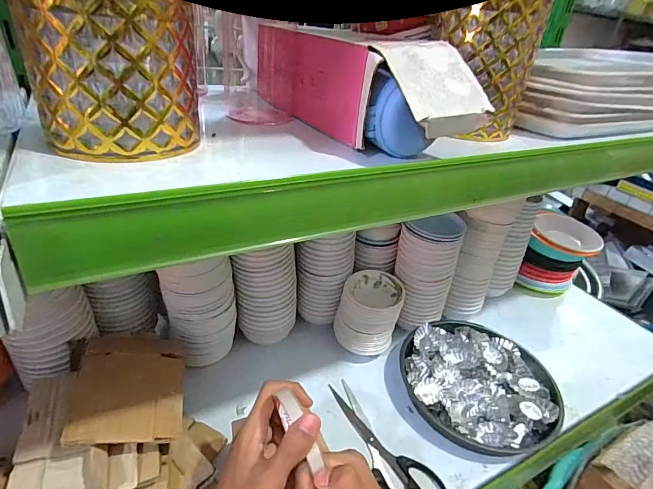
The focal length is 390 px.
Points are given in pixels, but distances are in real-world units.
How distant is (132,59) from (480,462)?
21.25 inches

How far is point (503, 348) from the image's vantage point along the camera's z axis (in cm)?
60.5

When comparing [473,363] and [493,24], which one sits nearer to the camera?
[493,24]

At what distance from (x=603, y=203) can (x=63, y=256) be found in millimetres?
2505

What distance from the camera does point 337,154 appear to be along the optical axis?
0.307 meters

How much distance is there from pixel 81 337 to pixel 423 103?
453 mm

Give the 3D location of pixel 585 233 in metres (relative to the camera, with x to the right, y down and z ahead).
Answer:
(0.491, -0.021, 0.747)

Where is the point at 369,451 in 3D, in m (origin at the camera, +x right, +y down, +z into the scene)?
(0.052, 0.249, 0.474)

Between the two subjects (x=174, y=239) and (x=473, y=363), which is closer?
(x=174, y=239)

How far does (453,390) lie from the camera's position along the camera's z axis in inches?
20.84

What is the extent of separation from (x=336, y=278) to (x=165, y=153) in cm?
36.9

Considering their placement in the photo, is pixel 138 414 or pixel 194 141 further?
pixel 138 414

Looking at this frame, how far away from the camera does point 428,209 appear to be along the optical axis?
12.42 inches

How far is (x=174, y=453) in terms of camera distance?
1.314 feet

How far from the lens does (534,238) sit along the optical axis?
0.741m

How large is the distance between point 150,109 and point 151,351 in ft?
0.985

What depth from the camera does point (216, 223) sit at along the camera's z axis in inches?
9.02

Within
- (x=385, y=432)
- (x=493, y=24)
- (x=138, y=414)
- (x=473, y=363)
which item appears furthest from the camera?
(x=473, y=363)

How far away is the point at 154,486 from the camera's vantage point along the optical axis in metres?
0.369

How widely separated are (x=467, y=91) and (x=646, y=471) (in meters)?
0.553

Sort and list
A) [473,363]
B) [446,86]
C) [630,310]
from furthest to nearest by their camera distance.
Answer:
[630,310]
[473,363]
[446,86]

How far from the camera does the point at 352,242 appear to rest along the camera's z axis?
1.922ft

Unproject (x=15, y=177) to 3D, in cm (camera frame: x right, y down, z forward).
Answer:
(-17.3, -3.7, 21.9)
